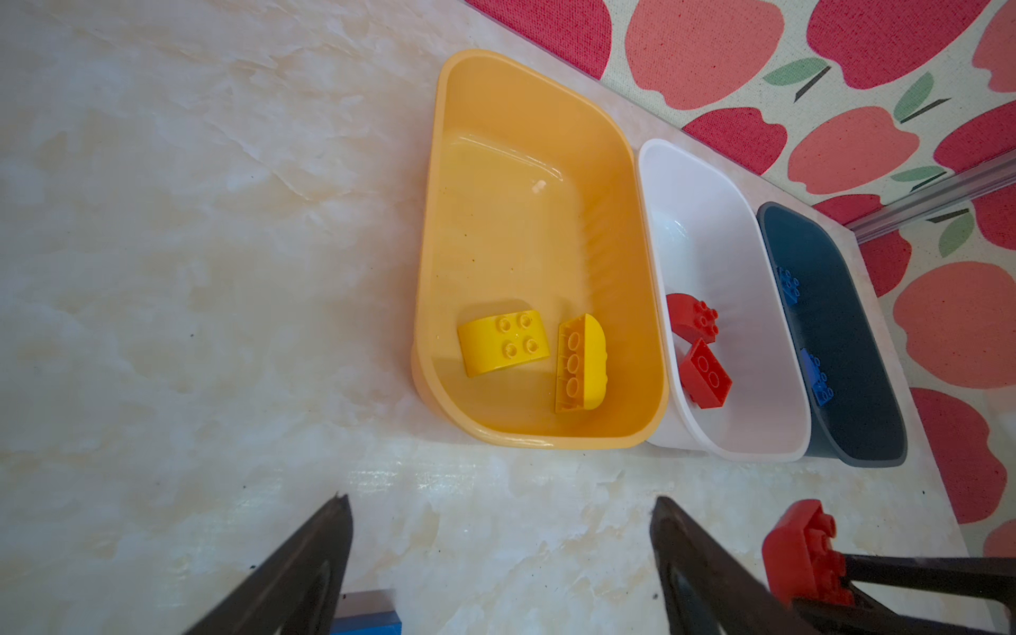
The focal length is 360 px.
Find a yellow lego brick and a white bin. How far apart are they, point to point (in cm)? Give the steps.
Yellow lego brick: at (499, 340), depth ≈ 23.0 cm
White bin: at (710, 256), depth ≈ 37.8 cm
Difference across the image ≈ 23.6 cm
Depth difference = 37.8 - 23.0 = 14.8 cm
Distance = sqrt(difference across the image^2 + depth difference^2) = sqrt(23.6^2 + 14.8^2) = 27.9 cm
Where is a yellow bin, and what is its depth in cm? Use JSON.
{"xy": [534, 226], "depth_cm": 29.9}
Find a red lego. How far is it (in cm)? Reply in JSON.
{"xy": [707, 382], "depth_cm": 30.5}
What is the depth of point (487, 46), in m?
0.353
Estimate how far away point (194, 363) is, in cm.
17.7
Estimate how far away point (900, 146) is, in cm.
53.6
